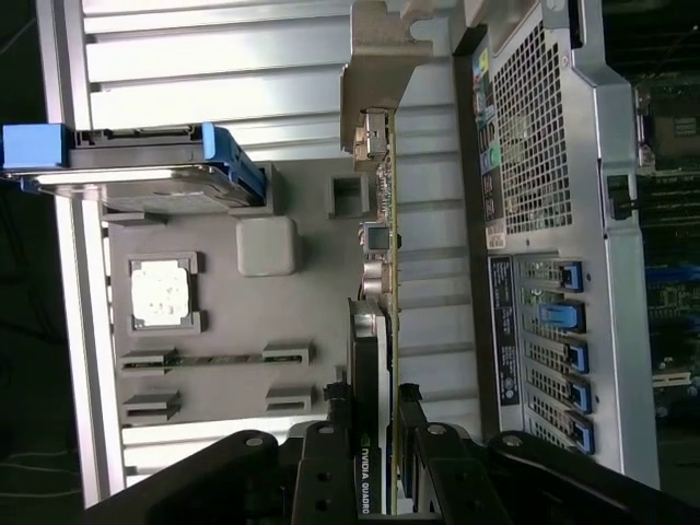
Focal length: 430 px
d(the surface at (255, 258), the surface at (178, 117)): 8 in
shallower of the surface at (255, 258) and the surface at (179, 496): The surface at (179, 496)
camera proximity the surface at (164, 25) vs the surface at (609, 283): The surface at (609, 283)
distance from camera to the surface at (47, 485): 47 in
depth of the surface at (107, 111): 14 in
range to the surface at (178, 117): 14 in
